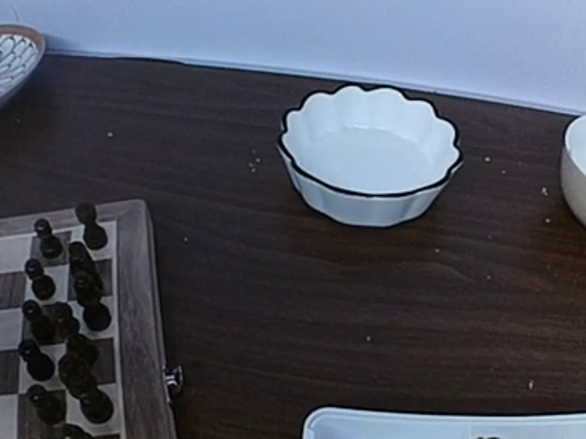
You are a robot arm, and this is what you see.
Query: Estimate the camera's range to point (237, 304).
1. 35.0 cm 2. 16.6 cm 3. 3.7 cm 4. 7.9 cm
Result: 1
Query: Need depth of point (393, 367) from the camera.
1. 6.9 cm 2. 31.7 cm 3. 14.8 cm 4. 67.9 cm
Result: 2
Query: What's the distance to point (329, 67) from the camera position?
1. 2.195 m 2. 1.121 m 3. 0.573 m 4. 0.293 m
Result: 3
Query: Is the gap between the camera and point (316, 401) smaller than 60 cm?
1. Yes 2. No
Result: 1
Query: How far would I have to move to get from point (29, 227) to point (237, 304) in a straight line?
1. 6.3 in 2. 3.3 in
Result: 1
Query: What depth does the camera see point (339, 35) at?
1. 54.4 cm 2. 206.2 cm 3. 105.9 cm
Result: 1
